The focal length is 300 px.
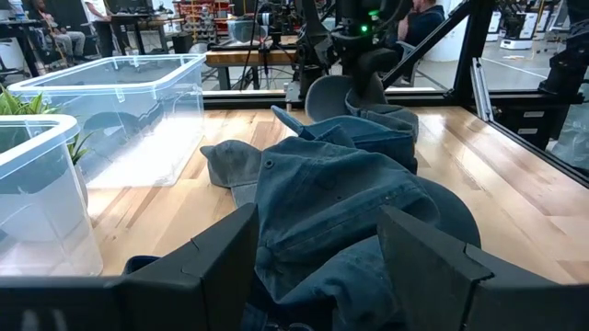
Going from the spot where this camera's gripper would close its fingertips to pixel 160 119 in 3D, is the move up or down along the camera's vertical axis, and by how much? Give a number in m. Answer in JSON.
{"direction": "up", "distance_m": 0.082}

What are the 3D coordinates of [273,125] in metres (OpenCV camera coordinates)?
(-0.049, -0.091, 0.640)

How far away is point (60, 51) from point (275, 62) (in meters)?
3.45

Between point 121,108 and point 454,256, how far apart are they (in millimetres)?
400

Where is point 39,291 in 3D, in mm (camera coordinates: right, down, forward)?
(-30, 14, 34)

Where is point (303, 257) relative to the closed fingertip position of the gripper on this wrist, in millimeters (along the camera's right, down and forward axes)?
(-5, 45, 104)

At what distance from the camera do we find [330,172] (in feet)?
0.76

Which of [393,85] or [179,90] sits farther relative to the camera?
[393,85]

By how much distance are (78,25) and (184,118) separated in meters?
4.49

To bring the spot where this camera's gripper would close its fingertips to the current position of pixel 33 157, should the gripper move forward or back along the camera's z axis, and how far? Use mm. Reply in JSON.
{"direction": "forward", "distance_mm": 88}

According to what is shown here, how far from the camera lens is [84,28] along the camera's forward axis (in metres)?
3.75

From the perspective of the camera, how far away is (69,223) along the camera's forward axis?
250 millimetres

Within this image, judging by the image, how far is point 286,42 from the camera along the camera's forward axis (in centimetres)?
186.8

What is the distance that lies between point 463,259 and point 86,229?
0.31 meters

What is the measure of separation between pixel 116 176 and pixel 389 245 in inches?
17.41

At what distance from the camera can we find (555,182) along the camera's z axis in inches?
16.23

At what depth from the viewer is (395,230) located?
0.09 m

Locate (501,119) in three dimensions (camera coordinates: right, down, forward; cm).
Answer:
(52.0, -12.2, 74.9)

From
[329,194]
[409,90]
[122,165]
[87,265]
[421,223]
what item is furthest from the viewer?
[409,90]

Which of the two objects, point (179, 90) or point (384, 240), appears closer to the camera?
point (384, 240)

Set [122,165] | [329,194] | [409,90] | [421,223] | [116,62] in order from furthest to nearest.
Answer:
[409,90] → [116,62] → [122,165] → [329,194] → [421,223]

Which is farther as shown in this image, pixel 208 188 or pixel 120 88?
pixel 208 188

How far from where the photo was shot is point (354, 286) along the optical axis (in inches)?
7.12

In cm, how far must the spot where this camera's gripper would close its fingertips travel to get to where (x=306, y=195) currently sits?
12.1

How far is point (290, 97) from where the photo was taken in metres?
0.74

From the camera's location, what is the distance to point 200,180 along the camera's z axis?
44.7 centimetres

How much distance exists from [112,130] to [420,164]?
1.457 feet
